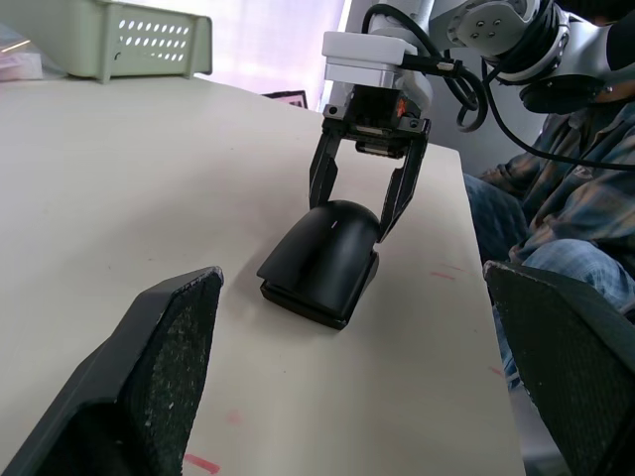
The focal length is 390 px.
(1) For this image, determine the depth of point (444,72). Use mm. Roughly is fine.
Solution: 239
(2) For this image, determine the depth of point (231,273). Use mm. Roughly is fine.
Solution: 247
(3) For this image, determine the depth of point (85,337). Use mm. Roughly is fine.
Solution: 180
(4) For this image, determine the depth of point (480,44). Use mm. Roughly is fine.
Solution: 326
(5) For this image, determine the depth of point (227,420). Use mm. Roughly is fine.
Solution: 159
(6) For this image, determine the depth of point (288,443). Use mm. Roughly is fine.
Solution: 156
(7) How far away from the viewer does point (485,183) sit (mm)? Roughly is fine.
Solution: 1015
